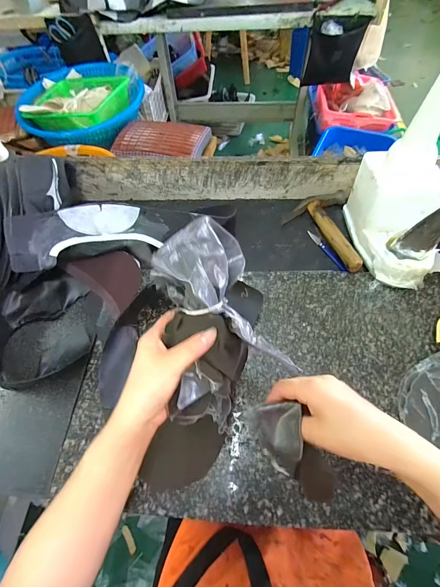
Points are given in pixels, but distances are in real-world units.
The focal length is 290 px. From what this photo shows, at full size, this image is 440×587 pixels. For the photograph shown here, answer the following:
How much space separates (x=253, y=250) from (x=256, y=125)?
1.586m

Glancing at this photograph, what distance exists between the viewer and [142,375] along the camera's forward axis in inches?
11.43

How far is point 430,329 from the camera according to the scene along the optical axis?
16.89 inches

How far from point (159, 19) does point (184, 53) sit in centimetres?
47.6

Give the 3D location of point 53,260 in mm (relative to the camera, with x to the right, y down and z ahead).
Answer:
(-264, -52, 462)

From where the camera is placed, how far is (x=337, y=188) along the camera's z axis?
58.2cm

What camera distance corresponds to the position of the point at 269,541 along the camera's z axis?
38.7 cm

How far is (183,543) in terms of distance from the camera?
0.414 metres

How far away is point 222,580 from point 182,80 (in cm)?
212.1

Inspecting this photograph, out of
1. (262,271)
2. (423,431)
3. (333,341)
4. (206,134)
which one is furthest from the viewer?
(206,134)

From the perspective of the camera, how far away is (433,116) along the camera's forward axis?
15.58 inches

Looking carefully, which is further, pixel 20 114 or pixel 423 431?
pixel 20 114

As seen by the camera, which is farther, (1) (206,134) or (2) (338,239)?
(1) (206,134)

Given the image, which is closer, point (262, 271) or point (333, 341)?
point (333, 341)

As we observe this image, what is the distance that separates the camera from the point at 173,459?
1.190 ft

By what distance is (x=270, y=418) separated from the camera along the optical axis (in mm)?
316

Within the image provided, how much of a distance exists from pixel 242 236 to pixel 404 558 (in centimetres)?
100.4

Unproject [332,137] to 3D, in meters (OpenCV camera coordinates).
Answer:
(0.473, -0.655, 1.223)

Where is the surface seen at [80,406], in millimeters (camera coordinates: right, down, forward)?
(-196, 158, 408)

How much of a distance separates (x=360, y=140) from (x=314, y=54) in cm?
39.8

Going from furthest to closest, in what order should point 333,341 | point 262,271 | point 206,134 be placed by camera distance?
point 206,134
point 262,271
point 333,341

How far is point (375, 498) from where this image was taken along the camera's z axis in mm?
332

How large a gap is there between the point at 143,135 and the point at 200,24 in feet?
1.798
